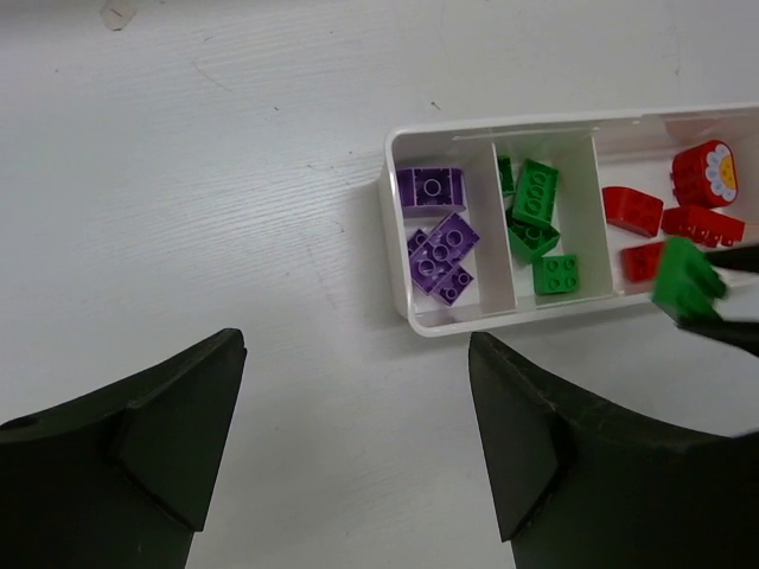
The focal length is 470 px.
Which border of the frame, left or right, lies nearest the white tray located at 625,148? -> right
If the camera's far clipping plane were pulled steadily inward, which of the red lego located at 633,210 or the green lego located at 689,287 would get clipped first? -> the red lego
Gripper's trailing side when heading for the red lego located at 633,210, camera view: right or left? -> left
